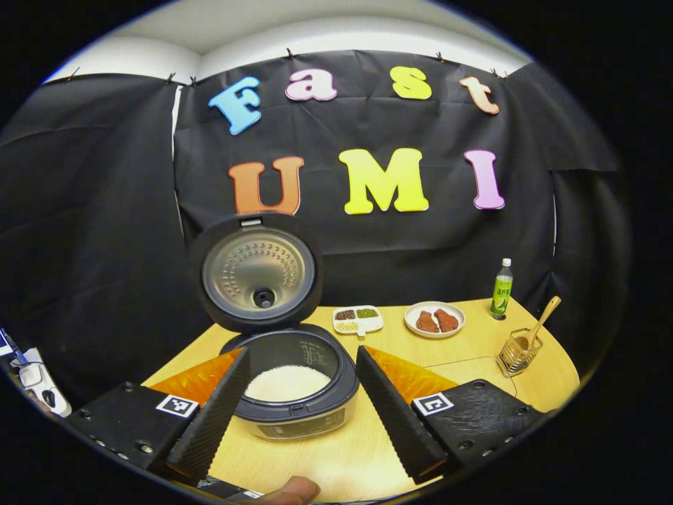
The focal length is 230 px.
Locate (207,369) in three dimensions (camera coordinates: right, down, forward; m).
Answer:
(-0.073, 0.079, 0.097)

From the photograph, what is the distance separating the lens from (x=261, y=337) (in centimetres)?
34.7

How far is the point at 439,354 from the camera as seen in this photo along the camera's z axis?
0.468 metres

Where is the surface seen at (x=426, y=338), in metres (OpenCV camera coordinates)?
(0.260, 0.270, 0.550)

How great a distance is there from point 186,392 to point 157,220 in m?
0.911

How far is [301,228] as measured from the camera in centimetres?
31.8

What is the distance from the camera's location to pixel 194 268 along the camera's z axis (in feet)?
0.915

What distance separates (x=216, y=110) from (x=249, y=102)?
162 millimetres

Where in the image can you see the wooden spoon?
(542, 319)

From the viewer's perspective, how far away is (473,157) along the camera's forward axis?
2.407 feet

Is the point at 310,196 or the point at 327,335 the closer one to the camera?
the point at 327,335

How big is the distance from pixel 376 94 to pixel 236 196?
2.550 ft

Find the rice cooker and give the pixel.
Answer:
[289, 400]

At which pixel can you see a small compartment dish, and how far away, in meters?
(357, 319), 0.666 meters

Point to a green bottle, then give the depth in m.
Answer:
[501,287], 0.552 m

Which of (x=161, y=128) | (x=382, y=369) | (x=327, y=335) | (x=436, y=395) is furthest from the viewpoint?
(x=161, y=128)

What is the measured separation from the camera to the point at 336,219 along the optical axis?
0.857m

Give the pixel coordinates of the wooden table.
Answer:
(352, 456)

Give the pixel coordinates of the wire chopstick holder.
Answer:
[517,354]

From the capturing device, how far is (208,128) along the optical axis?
73.0 cm

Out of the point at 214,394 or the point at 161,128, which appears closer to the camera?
the point at 214,394

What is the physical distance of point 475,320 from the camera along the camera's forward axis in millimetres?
594

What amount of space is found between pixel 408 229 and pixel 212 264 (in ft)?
2.460
